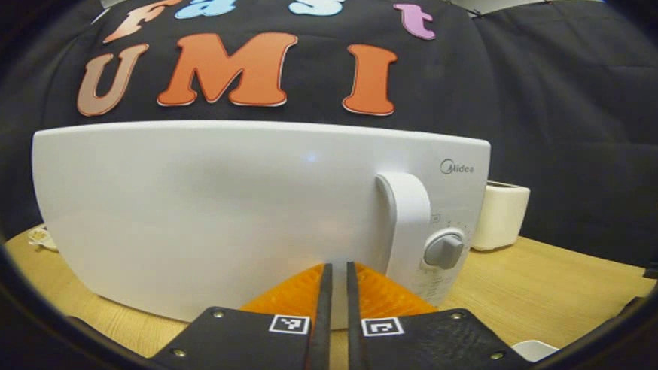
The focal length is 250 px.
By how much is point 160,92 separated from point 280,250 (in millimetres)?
708

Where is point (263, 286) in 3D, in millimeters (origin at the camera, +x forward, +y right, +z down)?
(150, -46, 81)

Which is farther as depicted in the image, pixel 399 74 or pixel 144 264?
pixel 399 74

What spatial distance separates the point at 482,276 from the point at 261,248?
12.87 inches

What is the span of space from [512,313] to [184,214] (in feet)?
1.130

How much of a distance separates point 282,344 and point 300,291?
1.95 inches

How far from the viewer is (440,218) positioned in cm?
16.0

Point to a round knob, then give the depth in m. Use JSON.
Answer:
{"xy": [444, 250], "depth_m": 0.160}

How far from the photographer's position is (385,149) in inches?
5.50

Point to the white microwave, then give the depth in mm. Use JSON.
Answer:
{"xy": [216, 213], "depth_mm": 132}

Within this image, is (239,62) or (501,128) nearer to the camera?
(239,62)

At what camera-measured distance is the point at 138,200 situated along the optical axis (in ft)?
0.395

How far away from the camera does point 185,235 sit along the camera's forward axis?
13.2cm

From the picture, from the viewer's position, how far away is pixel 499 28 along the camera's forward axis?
2.245 ft

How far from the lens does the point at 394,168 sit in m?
0.144

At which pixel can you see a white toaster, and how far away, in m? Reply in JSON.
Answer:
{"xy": [502, 216], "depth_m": 0.354}

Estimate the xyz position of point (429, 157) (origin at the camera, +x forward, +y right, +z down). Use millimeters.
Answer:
(147, 66, -20)

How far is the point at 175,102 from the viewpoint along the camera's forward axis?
554 mm

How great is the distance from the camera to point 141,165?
115mm
